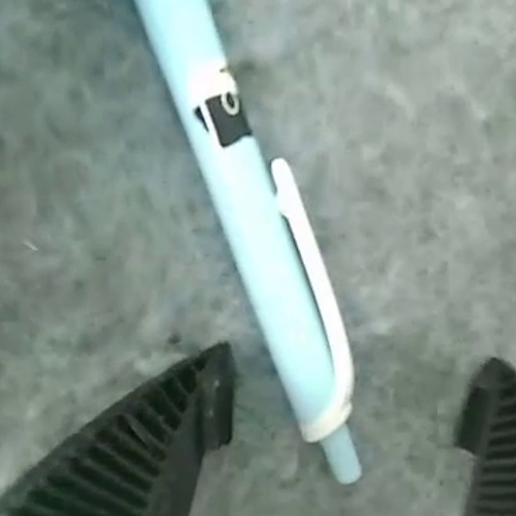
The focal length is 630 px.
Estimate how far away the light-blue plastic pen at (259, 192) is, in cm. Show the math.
Actual span ~ 1.6 cm
Edges: (217, 209), (294, 179)
Span in the image = sqrt((294 - 217)**2 + (209 - 179)**2) = 83 px
Distance = focal length * actual span / span in the image = 630 * 1.6 / 83 = 12.1 cm
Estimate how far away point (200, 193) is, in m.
0.125
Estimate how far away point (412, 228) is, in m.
0.132
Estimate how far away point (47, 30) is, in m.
0.118
